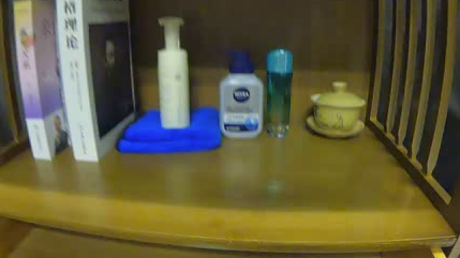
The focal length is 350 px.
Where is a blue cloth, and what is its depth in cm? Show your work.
Position in the image: (148, 138)
Opposite edges: (124, 133), (219, 128)
Span in the image = √((219 - 124)² + (133 - 128)²) = 95 px
Real span ≈ 12.6 cm
Distance from the camera = focal length × real span / span in the image = 350 × 12.6 / 95 = 46.4 cm
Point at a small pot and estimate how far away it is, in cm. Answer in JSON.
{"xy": [339, 106], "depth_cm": 45.6}
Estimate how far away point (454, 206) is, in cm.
25.9
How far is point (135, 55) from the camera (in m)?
0.56
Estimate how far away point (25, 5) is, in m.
0.34
